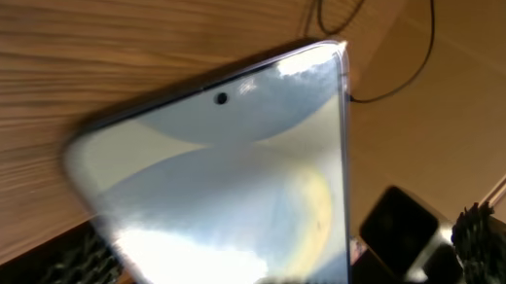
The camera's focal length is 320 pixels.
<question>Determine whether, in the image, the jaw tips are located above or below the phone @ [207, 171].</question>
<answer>below</answer>
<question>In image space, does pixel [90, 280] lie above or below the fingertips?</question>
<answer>below</answer>
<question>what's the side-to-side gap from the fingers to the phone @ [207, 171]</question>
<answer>left 1.9 centimeters</answer>
